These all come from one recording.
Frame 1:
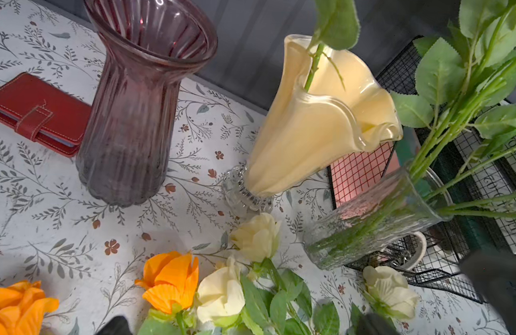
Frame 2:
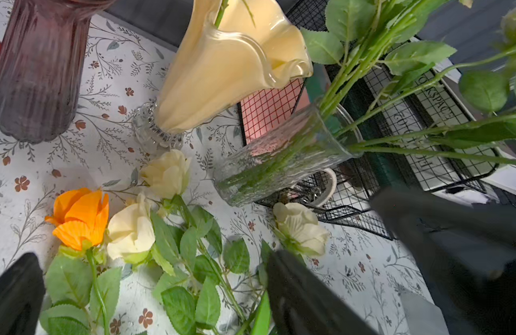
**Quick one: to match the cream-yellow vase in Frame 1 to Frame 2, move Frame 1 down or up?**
Up

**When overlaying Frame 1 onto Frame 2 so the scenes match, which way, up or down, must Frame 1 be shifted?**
Up

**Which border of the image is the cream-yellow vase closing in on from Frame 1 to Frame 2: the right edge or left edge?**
Left edge

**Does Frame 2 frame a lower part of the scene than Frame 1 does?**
Yes

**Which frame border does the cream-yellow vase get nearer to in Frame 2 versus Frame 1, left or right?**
Left

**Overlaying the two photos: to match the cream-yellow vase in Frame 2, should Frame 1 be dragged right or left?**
Left

